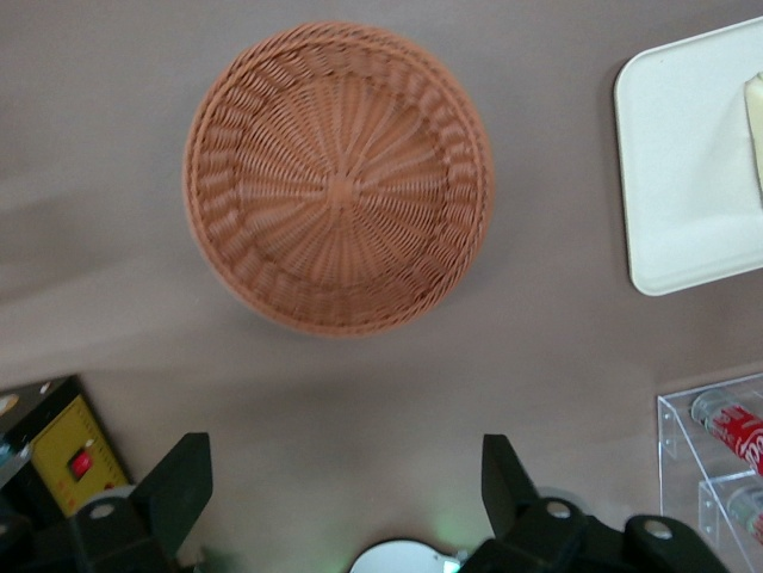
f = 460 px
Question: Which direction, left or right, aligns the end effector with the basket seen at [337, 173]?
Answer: left

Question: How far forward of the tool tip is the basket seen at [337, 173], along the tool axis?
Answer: 33.2 centimeters

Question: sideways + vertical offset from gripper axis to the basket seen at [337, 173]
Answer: left 3.4 centimeters; up 12.0 centimeters

